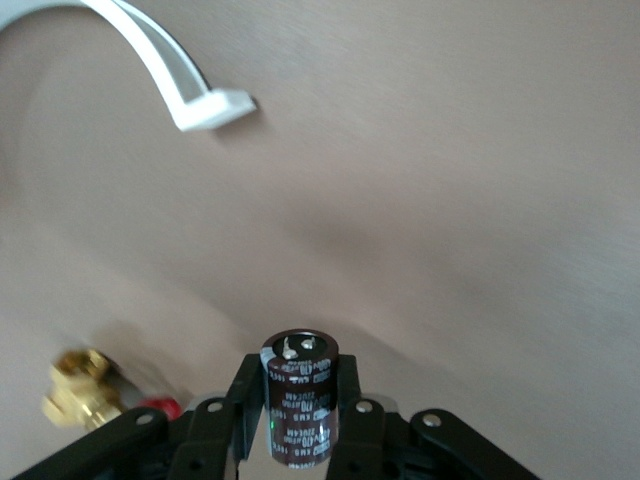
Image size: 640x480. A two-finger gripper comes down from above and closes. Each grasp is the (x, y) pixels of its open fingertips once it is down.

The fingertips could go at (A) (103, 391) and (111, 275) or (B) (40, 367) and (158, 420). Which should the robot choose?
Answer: B

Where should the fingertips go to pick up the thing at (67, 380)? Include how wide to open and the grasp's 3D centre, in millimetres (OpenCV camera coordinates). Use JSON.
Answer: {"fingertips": [[85, 430], [96, 325]], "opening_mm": 73, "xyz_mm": [-135, 79, 222]}

